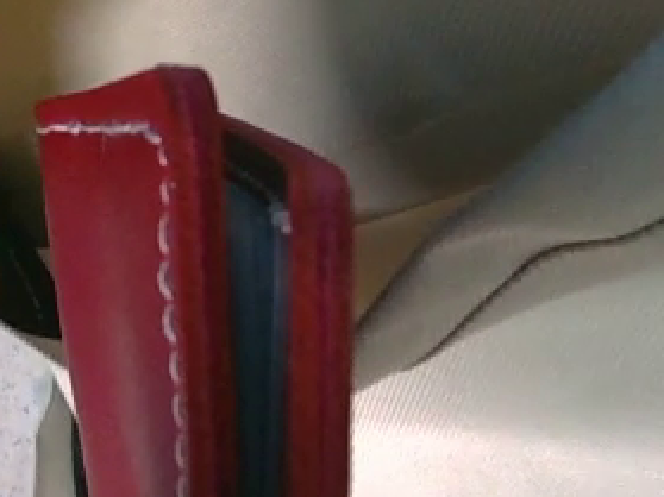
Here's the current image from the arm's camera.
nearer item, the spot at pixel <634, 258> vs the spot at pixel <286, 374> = The spot at pixel <286, 374>
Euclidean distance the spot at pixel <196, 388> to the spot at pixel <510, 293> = 0.109 m
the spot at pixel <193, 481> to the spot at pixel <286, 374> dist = 0.011 m
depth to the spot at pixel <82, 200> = 0.094 m
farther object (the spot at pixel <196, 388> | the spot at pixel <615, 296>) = The spot at pixel <615, 296>
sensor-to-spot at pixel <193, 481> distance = 0.063 m
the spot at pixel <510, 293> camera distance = 0.165 m
